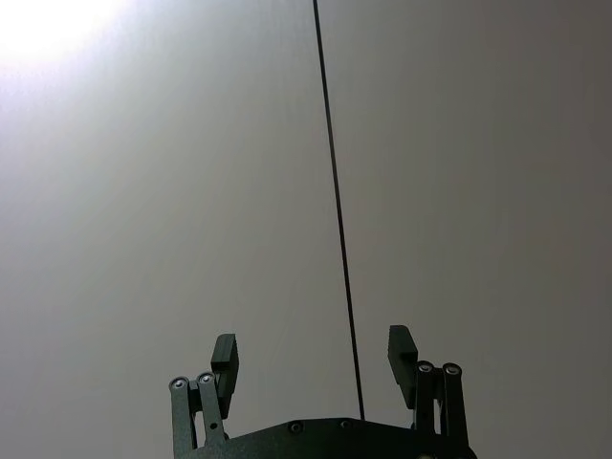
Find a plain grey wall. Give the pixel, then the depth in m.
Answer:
(142, 239), 0.487 m

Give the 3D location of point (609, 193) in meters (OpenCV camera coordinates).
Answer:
(0.268, -0.032, 0.325)

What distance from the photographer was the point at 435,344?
365mm

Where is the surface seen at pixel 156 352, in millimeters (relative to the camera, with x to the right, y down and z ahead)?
(-184, 154, 471)

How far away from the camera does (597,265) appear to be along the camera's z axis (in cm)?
32.5

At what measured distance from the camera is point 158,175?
0.48m

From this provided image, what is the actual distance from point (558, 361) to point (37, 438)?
657 millimetres

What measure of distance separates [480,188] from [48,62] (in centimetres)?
61.7

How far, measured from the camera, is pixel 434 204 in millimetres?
374

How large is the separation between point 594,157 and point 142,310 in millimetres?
515

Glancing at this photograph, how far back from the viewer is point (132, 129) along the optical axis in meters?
0.50

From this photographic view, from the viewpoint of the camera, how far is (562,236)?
0.34 meters

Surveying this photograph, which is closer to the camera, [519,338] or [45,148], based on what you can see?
[519,338]

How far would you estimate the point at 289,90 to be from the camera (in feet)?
1.42

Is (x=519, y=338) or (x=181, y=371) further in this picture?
(x=181, y=371)

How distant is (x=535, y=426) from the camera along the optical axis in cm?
33.3

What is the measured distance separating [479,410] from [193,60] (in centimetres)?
50.5

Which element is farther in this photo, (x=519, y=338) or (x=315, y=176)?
(x=315, y=176)
